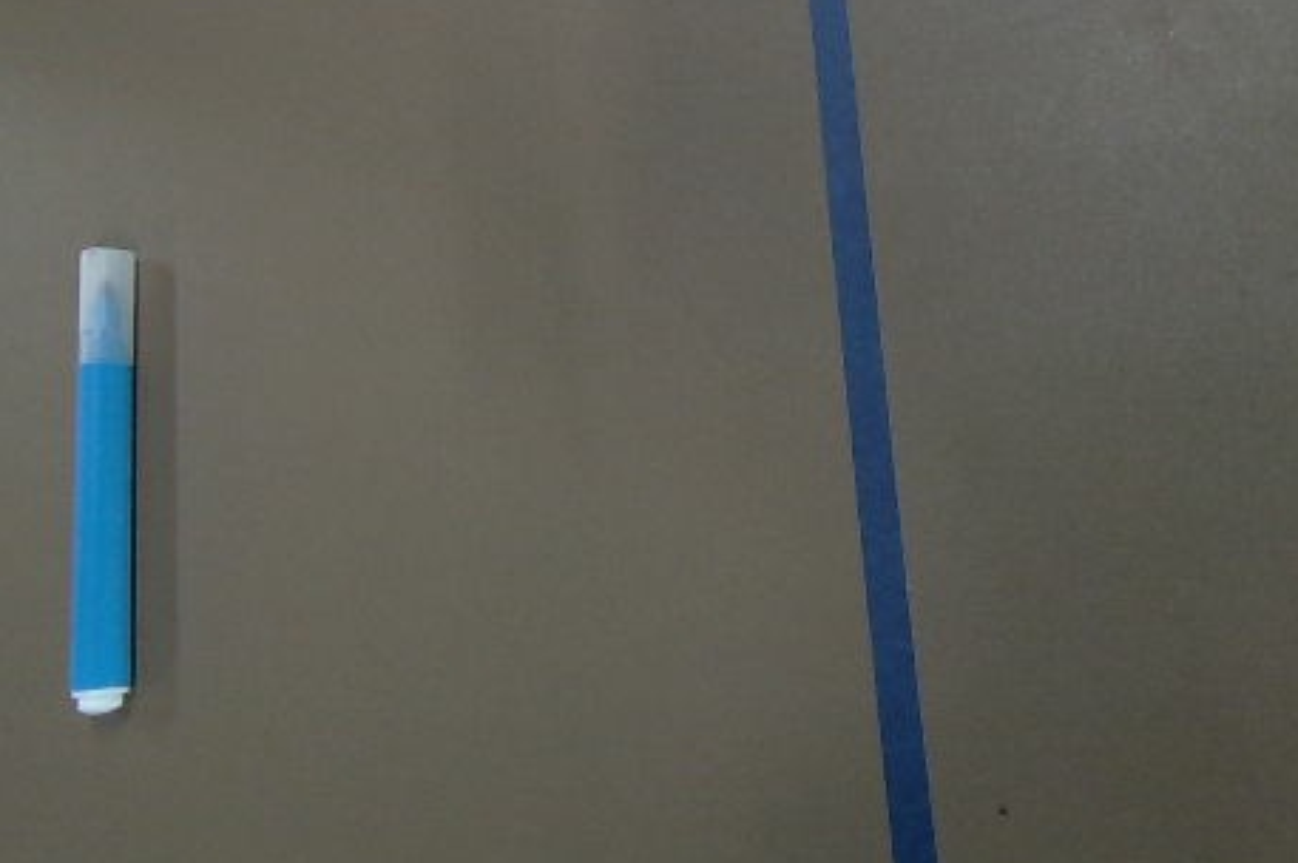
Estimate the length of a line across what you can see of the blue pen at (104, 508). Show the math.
Actual span ≈ 13.5 cm
Edges: (101, 716), (108, 248)
Apparent span = √((108 - 101)² + (716 - 248)²) = 468 px
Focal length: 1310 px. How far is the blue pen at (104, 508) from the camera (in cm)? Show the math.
Distance from the camera = focal length · actual span / apparent span = 1310 · 13.5 / 468 = 37.8 cm
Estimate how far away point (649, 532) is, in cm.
33.6
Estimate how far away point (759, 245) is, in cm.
34.4
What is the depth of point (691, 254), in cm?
35.0
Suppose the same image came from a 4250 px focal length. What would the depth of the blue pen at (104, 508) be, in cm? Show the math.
Distance from the camera = focal length · actual span / apparent span = 4250 · 13.5 / 468 = 122.6 cm
